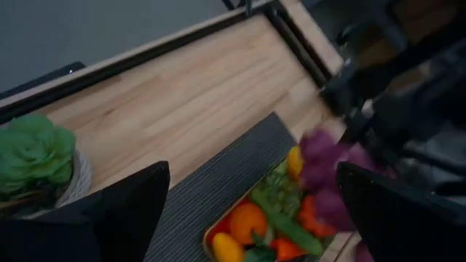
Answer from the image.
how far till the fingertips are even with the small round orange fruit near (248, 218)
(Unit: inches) 10.4
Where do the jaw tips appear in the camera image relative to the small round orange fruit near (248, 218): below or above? above
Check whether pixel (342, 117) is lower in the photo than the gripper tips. no
